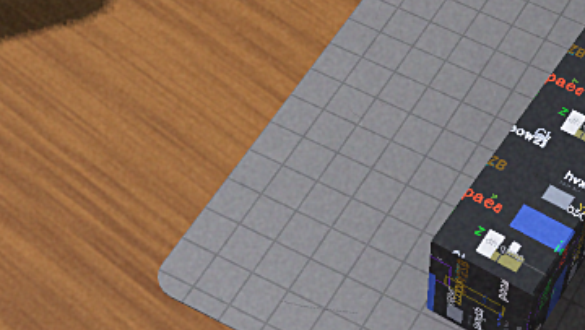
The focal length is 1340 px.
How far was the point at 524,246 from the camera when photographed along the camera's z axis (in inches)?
15.95

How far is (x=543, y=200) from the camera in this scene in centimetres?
41.4

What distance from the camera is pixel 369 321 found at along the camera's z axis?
44.4 cm

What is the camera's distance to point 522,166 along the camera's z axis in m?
0.42

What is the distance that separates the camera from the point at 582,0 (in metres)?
0.52

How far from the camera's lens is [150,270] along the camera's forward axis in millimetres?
461

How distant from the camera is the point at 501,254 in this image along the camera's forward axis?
404mm

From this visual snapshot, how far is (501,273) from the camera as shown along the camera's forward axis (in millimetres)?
400

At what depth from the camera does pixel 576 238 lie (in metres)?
0.41
